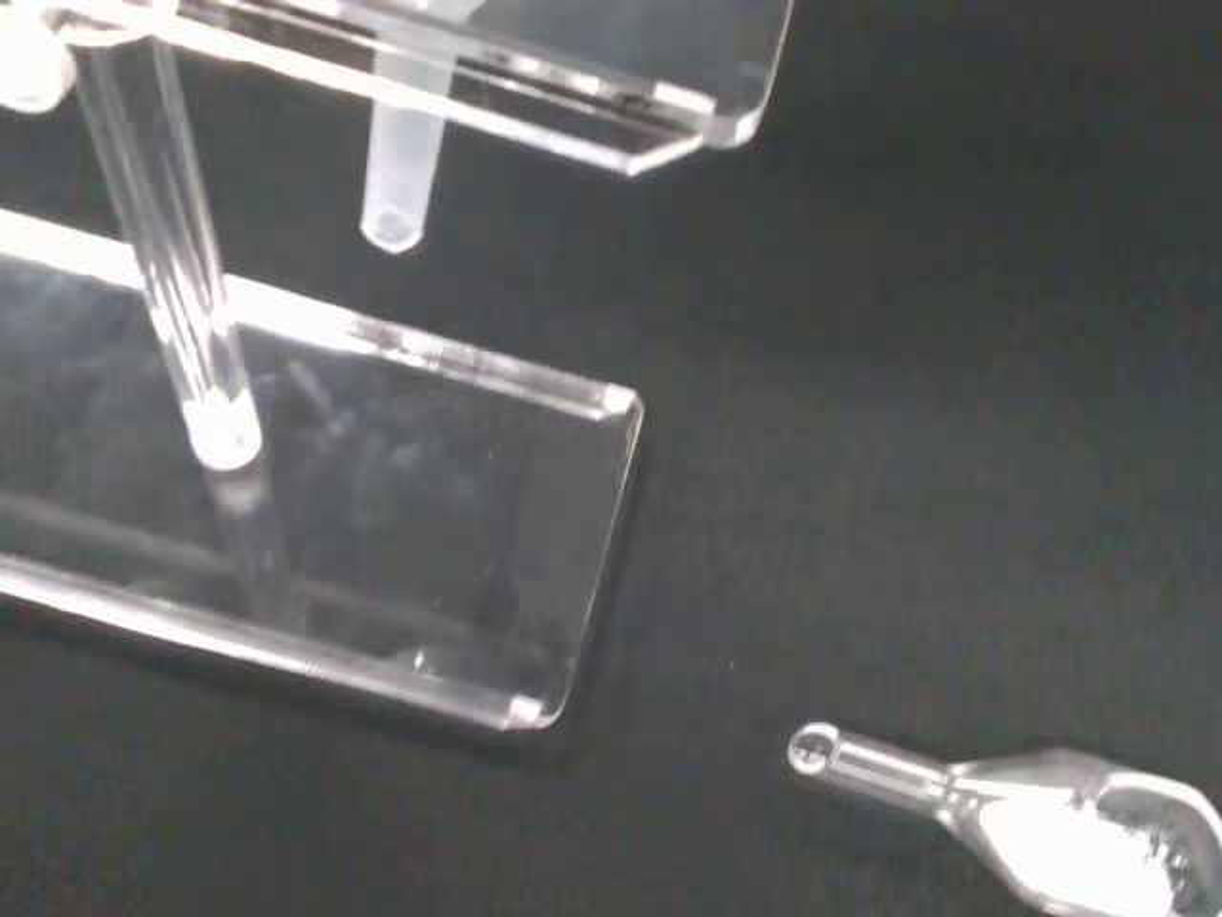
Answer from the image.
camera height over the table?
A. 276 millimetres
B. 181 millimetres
A
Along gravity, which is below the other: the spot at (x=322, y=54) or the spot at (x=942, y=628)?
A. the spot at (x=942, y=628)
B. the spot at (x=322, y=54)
A
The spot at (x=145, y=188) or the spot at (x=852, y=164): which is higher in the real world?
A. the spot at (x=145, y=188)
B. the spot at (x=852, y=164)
A
